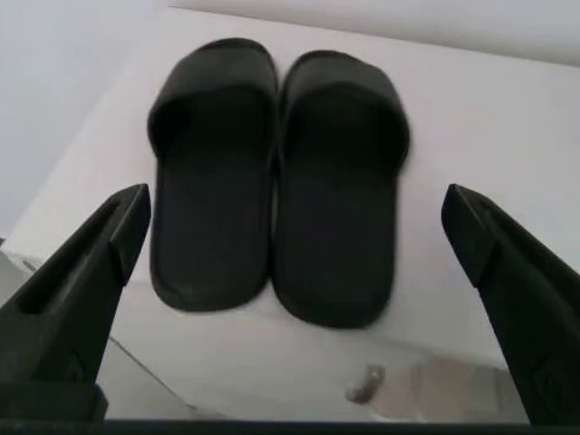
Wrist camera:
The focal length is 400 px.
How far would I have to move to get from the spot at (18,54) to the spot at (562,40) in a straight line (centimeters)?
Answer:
65.2
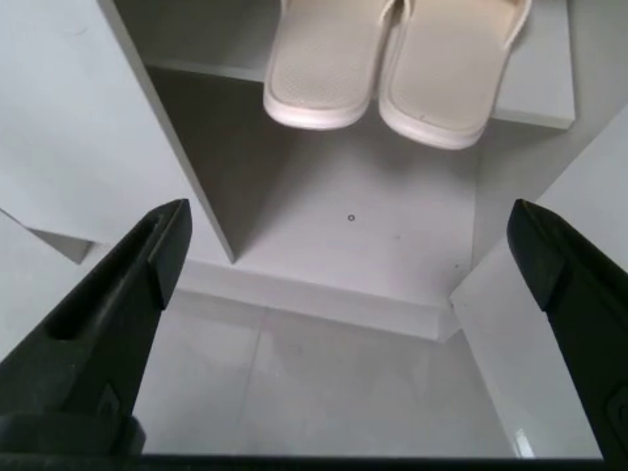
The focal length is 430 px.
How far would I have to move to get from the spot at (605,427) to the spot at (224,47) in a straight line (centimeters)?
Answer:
32.7
